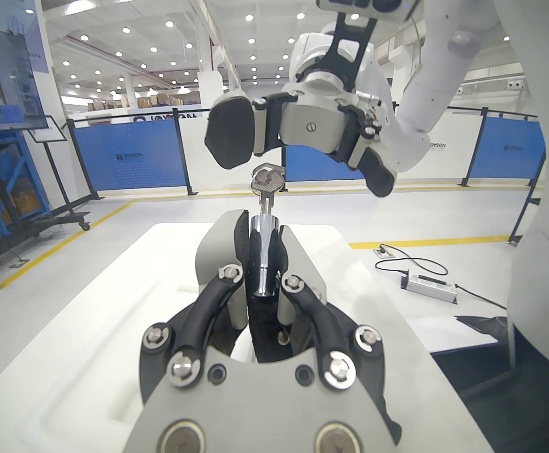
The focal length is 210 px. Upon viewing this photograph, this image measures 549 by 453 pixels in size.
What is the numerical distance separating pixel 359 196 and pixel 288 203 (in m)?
1.007

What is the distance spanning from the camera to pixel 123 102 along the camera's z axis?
4439 millimetres

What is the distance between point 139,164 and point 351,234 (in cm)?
303.8

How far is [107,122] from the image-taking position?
2.822 m

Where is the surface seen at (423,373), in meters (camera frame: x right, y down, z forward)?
(0.212, 0.188, 0.251)

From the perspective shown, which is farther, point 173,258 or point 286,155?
point 286,155

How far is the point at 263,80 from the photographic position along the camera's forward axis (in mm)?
5219

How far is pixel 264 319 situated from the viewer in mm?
105

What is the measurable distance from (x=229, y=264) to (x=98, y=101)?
6221 millimetres

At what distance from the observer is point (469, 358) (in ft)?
1.594

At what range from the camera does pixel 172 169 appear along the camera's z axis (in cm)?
302.3

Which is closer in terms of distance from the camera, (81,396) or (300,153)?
(81,396)

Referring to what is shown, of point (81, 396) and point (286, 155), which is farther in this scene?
point (286, 155)

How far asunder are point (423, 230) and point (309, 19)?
15.477ft

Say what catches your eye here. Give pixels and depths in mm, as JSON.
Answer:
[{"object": "lock", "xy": [262, 257], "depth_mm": 110}]

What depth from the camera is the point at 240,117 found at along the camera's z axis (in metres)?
0.151

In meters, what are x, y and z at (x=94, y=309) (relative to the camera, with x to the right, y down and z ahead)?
(-0.295, 0.139, 0.346)

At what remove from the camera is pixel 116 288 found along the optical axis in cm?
39.4
